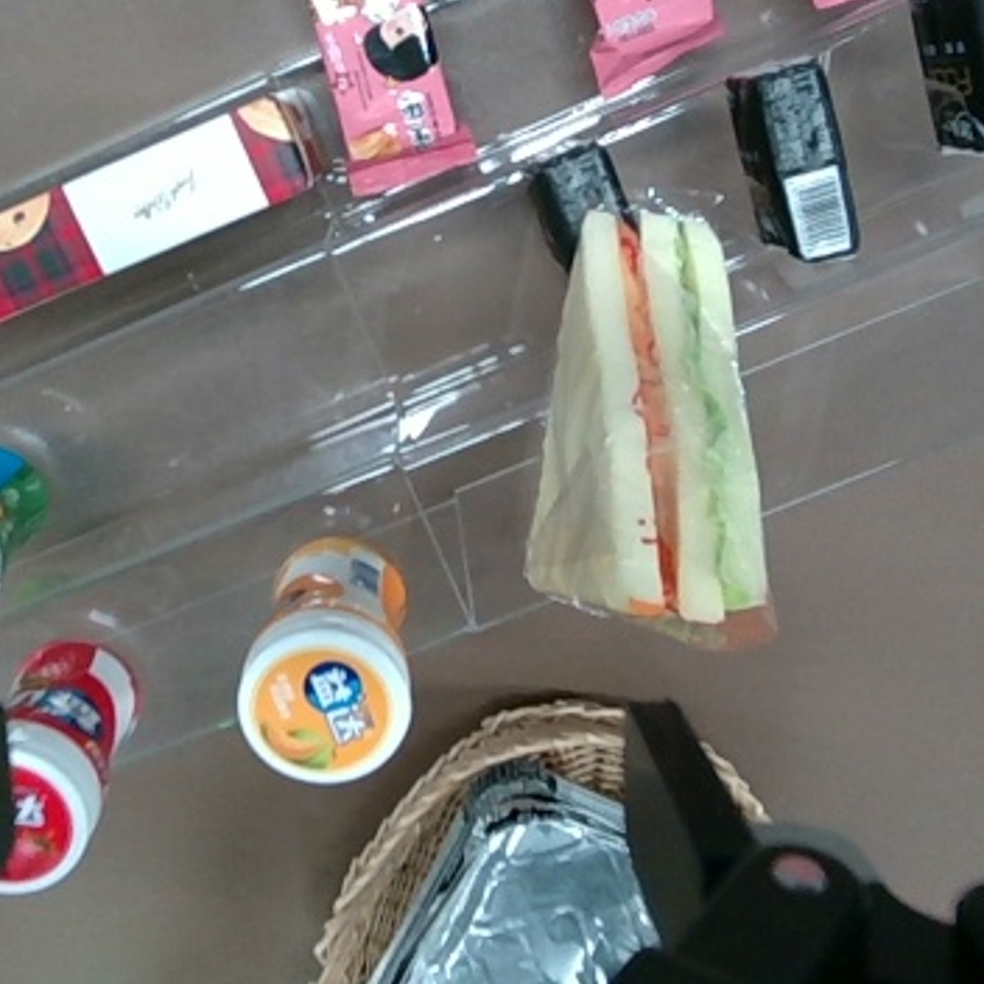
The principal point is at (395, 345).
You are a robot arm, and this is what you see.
Query: What move, in centimeters along the camera axes (x right, y up, z backward), would bring the gripper's fingertips exactly to the sandwich?
Result: (8.3, 0.1, -15.9)
Query: Identify the black packet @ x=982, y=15 and give its position relative to the camera as x, y, z in centimeters, using the axes x right, y up, z backward.
Result: (20.8, 11.7, -37.8)
